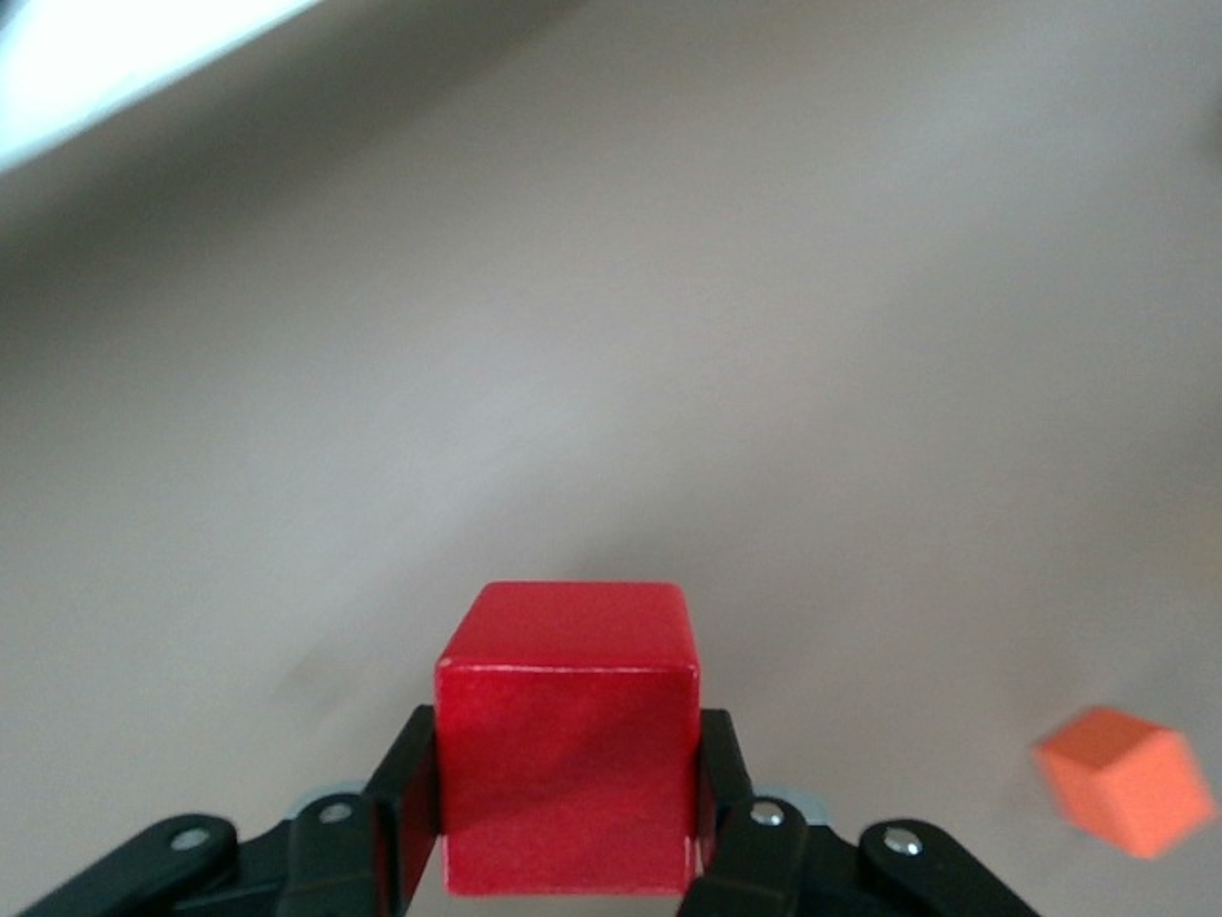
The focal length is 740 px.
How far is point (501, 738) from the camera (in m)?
0.144
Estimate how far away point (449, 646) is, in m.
0.151
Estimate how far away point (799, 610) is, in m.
0.402
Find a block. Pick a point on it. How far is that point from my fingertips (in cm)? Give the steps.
Where the fingertips would meet: pixel (570, 746), depth ≈ 16.4 cm
Block: pixel (566, 679), depth ≈ 14.3 cm
Ahead = object depth - fingertip depth = 14.3 - 16.4 = -2.1 cm
Right of the fingertips ≈ 0.0 cm
Down from the fingertips ≈ -2.1 cm
Distance = √(ahead² + right² + down²) = √((-2.1)² + 0.0² + (-2.1)²) = 3.0 cm
